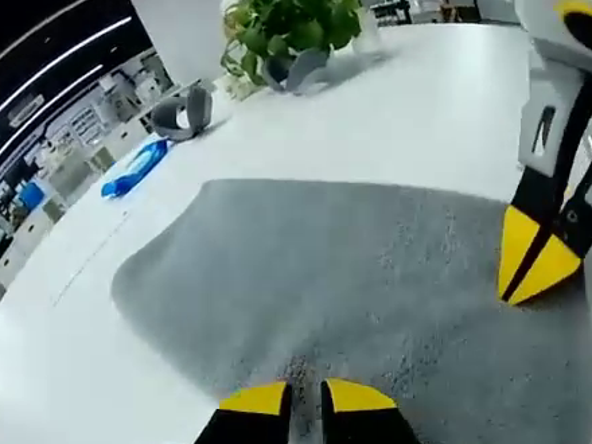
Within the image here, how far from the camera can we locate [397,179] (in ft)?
0.77

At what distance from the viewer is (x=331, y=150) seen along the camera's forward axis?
1.026ft

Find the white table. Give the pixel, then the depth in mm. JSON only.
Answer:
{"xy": [85, 341], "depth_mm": 226}

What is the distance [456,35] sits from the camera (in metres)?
0.77

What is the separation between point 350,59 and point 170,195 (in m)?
0.62

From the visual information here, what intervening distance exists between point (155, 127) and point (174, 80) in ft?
11.15

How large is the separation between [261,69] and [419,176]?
0.53 m

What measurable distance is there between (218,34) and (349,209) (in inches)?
126.88

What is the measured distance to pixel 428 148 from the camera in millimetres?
256

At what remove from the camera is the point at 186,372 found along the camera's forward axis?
0.524ft

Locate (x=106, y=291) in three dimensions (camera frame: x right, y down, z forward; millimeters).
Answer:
(-225, 74, 274)

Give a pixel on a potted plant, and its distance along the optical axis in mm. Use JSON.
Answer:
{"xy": [293, 12], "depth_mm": 494}

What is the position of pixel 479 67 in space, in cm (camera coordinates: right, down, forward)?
(35.6, -32.3, 42.1)

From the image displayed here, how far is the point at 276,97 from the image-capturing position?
23.37 inches

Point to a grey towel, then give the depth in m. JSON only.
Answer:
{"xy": [339, 261], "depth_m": 0.186}

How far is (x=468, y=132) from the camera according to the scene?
25.7 centimetres

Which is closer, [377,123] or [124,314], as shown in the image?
[124,314]

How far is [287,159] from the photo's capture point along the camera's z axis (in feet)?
1.09

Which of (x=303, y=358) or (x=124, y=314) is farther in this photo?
(x=124, y=314)

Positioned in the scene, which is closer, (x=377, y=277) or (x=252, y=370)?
(x=252, y=370)
